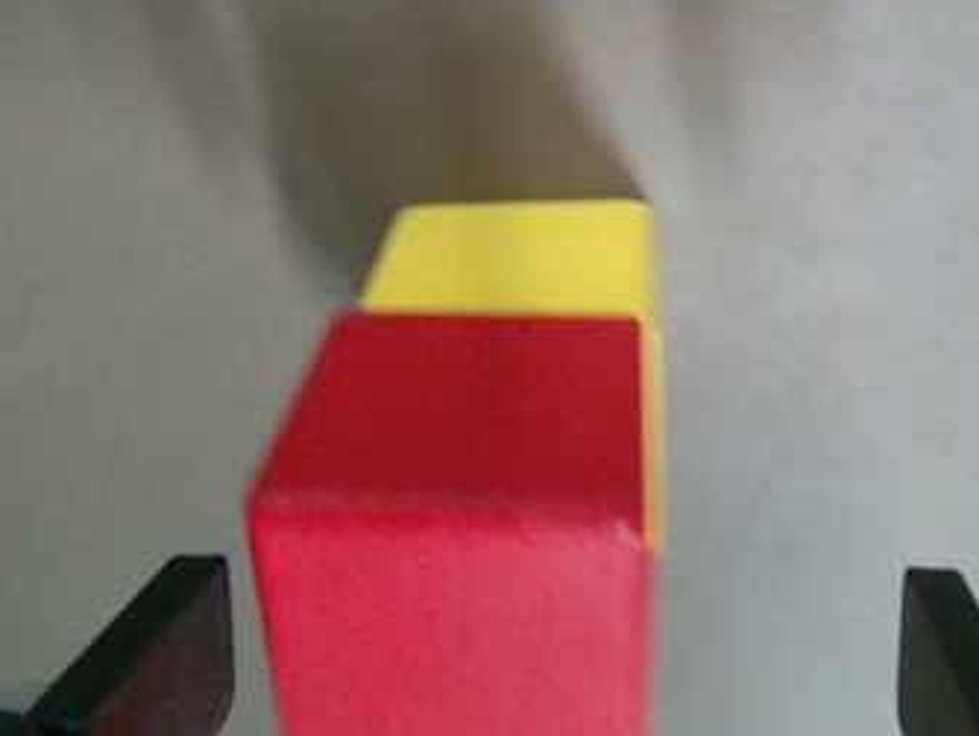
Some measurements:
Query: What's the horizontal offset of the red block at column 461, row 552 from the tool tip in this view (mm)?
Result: left: 10
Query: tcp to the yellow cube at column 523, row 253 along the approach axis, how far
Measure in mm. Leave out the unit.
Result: 36
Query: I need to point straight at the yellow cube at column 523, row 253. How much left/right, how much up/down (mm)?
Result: left: 10, up: 52
